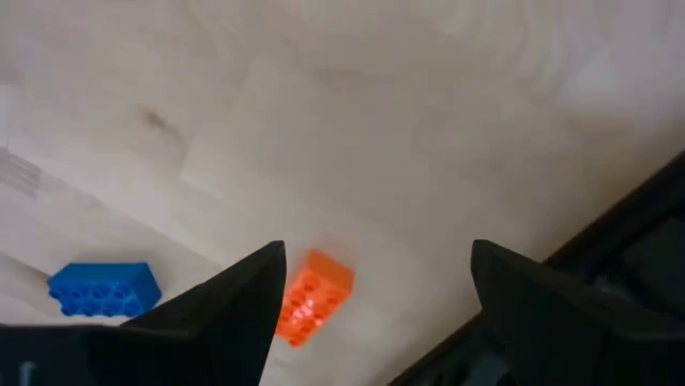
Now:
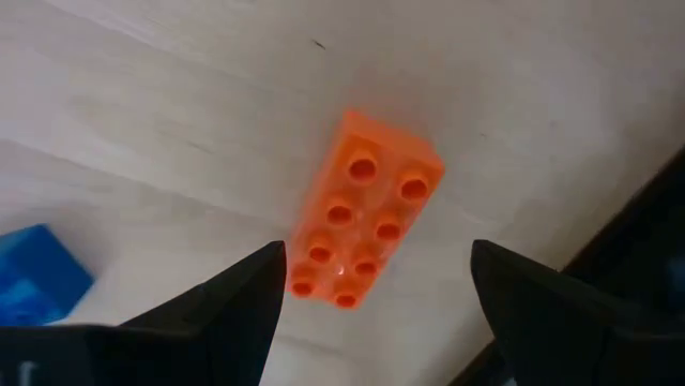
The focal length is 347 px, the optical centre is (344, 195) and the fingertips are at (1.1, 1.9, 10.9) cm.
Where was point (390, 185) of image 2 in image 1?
[320, 297]
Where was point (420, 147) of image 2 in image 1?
[341, 278]
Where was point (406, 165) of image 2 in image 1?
[328, 290]
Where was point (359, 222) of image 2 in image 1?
[302, 309]
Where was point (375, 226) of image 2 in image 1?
[311, 312]
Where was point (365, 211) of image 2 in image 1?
[306, 305]
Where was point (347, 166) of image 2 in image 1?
[302, 285]
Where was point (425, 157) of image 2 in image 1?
[339, 283]
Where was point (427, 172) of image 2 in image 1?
[338, 294]
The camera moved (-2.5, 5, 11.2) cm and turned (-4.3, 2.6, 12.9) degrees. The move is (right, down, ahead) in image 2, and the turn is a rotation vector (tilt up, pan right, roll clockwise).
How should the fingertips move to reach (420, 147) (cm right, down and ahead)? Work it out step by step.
Same point in image 1: (341, 278)
Lens distortion: small
Corrected for the turn = (341, 278) rotated by (4.3, -2.6, -12.9) degrees = (341, 251)
Disparity in y = 251 - 147 = 104 px
Pixels from centre = 251 - 195 = 56 px
Depth = (focal length * move down - pixels from centre * move ahead) / disparity = (347 * 5 - 56 * 11.2) / 104 = (1735 - 627.2) / 104 = 1107.8 / 104 = 10.7 cm
Right of the camera = (x - centre x) * depth / focal length = (420 - 344) * 10.7 / 347 = 2.3 cm
Down from the camera = (y - centre y) * depth / focal length = (147 - 195) * 10.7 / 347 = -1.5 cm
Offset = (right, down, depth) - fingertips = (2.3, -1.5, 10.7) - (1.1, 1.9, 10.9) = (1.2, -3.4, -0.2) cm
Between the fingers? no
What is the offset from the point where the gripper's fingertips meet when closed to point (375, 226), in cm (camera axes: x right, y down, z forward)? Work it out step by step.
Same point in image 1: (311, 312)
Lens distortion: small
Corrected for the turn = (311, 312) rotated by (4.3, -2.6, -12.9) degrees = (320, 290)
Disparity in y = 290 - 226 = 64 px
Pixels from centre = 290 - 195 = 95 px
Depth = (focal length * move down - pixels from centre * move ahead) / disparity = (347 * 5 - 95 * 11.2) / 64 = (1735 - 1064) / 64 = 671 / 64 = 10.5 cm
Right of the camera = (x - centre x) * depth / focal length = (375 - 344) * 10.5 / 347 = 0.9 cm
Down from the camera = (y - centre y) * depth / focal length = (226 - 195) * 10.5 / 347 = 0.9 cm
Offset = (right, down, depth) - fingertips = (0.9, 0.9, 10.5) - (1.1, 1.9, 10.9) = (-0.2, -1.0, -0.4) cm
Between the fingers? yes
